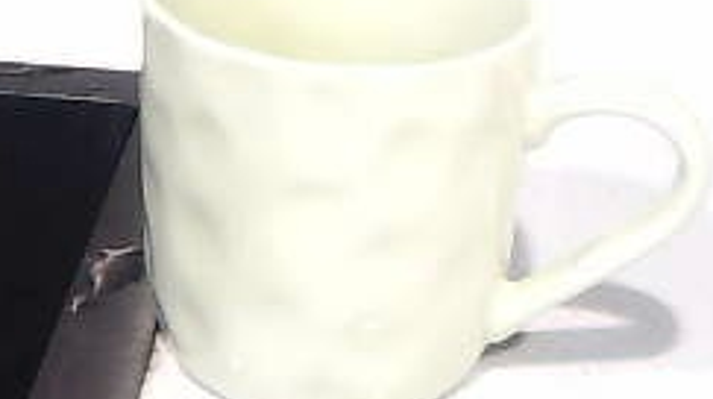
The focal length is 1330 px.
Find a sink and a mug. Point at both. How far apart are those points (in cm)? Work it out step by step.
Sink: pixel (92, 356), depth ≈ 31.6 cm
Mug: pixel (335, 180), depth ≈ 26.9 cm
Difference in the image plane ≈ 7.1 cm
Depth difference = 31.6 - 26.9 = 4.7 cm
Straight-line distance = √(difference in the image plane² + depth difference²) = √(7.1² + 4.7²) = 8.5 cm
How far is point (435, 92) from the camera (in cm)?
26.4
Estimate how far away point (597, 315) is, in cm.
34.4
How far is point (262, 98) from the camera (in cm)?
26.5
